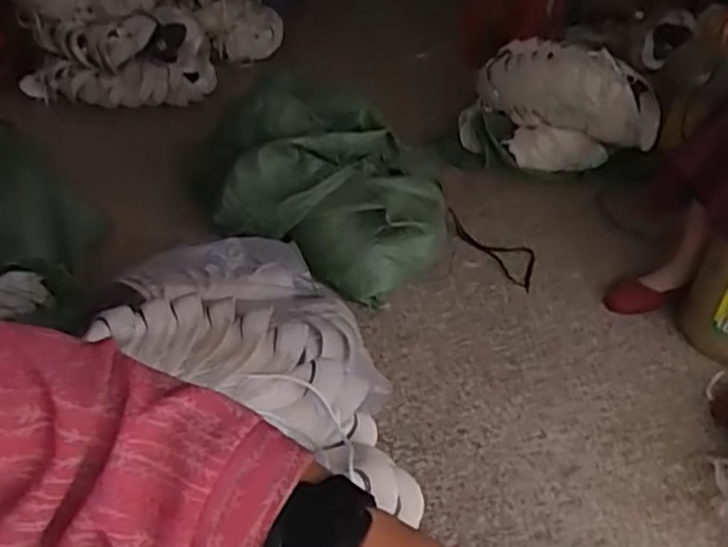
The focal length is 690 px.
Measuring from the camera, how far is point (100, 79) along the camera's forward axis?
1.593m

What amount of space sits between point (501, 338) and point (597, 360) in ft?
0.545

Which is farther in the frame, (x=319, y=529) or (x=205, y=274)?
(x=205, y=274)

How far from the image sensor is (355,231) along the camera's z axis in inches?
46.01

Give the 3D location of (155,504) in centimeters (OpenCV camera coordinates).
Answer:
(-8.7, 9.6, 28.3)

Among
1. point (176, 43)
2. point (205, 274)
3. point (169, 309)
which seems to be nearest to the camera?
point (169, 309)

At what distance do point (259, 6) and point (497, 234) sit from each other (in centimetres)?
75.5

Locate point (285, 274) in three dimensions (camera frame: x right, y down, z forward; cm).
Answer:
(-12.1, 0.1, 105.9)

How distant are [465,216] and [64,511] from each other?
130.7 centimetres

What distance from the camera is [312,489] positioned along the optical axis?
280mm

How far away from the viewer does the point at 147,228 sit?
4.180 ft

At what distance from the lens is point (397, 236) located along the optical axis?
1184 mm

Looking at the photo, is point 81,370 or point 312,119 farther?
point 312,119

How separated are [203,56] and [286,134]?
45.7cm

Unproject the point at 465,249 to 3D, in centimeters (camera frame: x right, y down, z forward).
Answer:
(20.4, -4.8, 138.2)

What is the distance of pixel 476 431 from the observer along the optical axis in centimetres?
105.5

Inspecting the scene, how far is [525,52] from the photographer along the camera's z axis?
5.225 ft

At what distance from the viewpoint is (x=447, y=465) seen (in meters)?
1.000

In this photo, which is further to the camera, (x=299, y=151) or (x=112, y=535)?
(x=299, y=151)

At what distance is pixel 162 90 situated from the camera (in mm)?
1657

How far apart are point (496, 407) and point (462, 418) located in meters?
0.061

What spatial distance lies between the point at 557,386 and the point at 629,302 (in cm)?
26.2

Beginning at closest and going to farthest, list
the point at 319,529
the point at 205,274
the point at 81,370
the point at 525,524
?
the point at 319,529
the point at 81,370
the point at 525,524
the point at 205,274
